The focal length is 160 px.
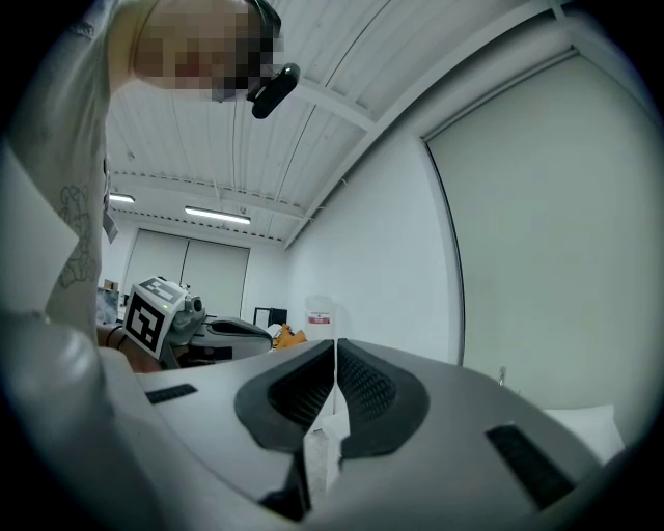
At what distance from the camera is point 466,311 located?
66.5cm

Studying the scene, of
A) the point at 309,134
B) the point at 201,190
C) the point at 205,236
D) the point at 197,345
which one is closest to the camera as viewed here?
the point at 197,345

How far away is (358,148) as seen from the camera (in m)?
1.348

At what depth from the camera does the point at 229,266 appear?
391.1 centimetres

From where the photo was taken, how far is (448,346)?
23.31 inches

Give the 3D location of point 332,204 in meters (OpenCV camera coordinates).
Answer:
(-0.008, -0.858, 2.153)

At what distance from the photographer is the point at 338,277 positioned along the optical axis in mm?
1650

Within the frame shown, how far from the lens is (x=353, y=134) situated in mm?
1377

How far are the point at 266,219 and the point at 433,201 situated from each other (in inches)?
130.51

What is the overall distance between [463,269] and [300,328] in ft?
8.126

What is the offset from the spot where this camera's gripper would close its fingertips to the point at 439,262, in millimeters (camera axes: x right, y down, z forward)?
(550, -65, 610)

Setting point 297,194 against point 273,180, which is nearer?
point 273,180

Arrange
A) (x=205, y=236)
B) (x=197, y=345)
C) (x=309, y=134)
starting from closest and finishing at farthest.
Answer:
(x=197, y=345), (x=309, y=134), (x=205, y=236)

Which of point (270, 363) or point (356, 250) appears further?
point (356, 250)

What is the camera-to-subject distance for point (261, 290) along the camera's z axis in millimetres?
4010

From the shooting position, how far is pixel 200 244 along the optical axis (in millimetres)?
3656

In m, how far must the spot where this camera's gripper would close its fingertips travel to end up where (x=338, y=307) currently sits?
1.486

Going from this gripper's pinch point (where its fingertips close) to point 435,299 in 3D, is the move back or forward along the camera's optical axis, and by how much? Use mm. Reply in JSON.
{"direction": "forward", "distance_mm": 599}

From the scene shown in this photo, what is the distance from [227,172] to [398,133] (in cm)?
227.6

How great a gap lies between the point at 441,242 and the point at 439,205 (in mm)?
259

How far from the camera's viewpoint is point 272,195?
8.062ft

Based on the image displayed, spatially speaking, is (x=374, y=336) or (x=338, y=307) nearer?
(x=374, y=336)

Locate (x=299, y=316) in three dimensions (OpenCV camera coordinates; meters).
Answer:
(-0.602, 0.924, 2.706)

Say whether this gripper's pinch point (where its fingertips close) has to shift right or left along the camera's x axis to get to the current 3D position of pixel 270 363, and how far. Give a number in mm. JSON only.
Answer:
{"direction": "left", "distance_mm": 25}

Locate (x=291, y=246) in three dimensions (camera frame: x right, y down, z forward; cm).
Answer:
(-121.6, -54.7, 445.3)

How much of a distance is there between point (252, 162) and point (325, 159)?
97.3cm

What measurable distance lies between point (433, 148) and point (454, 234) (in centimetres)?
76.2
